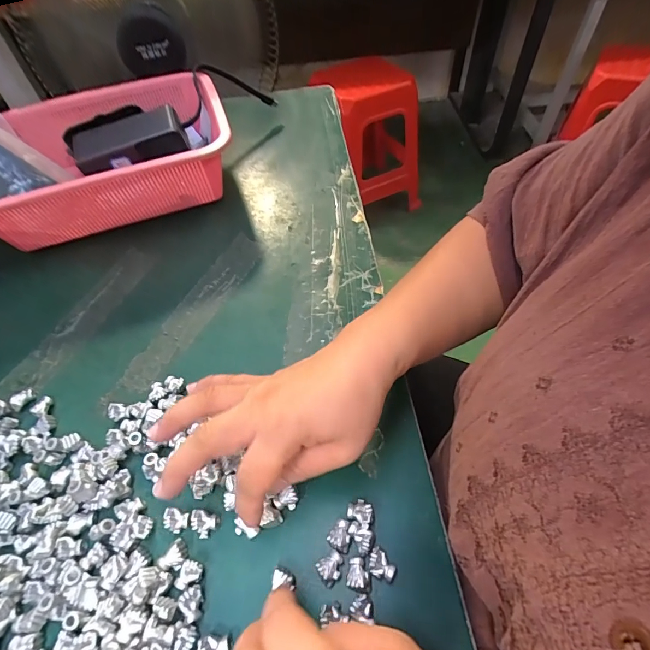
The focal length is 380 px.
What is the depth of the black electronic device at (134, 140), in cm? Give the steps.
Edge pixels: (70, 151), (180, 123)
Real span ≈ 13.8 cm
Span in the image = √((180 - 70)² + (151 - 123)²) = 114 px
Depth = focal length × real span / span in the image = 380 × 13.8 / 114 = 46.0 cm
